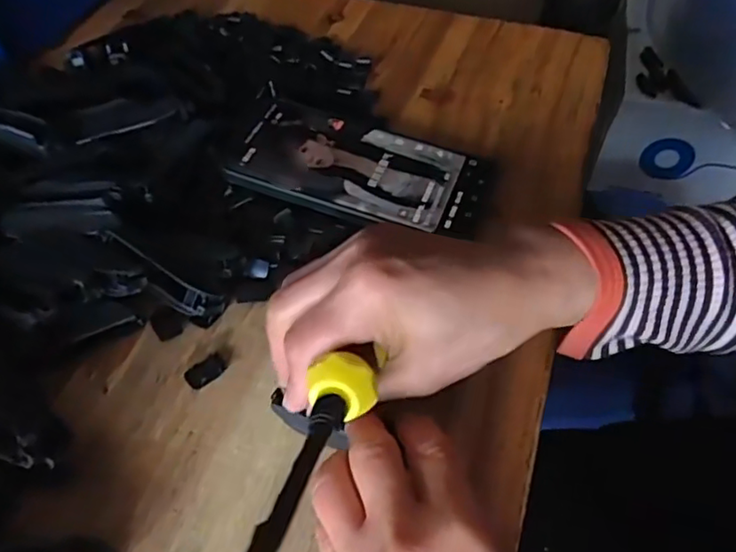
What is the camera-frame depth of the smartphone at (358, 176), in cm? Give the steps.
Opposite edges: (232, 134), (485, 210)
True span across the view ≈ 16.7 cm
Apparent span = √((485 - 232)² + (210 - 134)²) = 264 px
Focal length ≈ 600 px
Distance = focal length × true span / apparent span = 600 × 16.7 / 264 = 38.0 cm
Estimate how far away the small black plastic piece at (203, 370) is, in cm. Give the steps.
Opposite edges: (186, 383), (226, 358)
True span across the view ≈ 2.4 cm
Apparent span = √((226 - 186)² + (383 - 358)²) = 47 px
Distance = focal length × true span / apparent span = 600 × 2.4 / 47 = 30.6 cm
